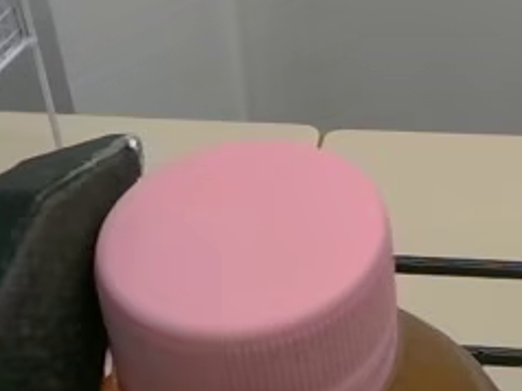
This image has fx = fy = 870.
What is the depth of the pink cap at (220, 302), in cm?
7.8
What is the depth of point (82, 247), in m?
0.08
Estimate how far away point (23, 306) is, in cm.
6.8
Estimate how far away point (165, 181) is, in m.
0.09
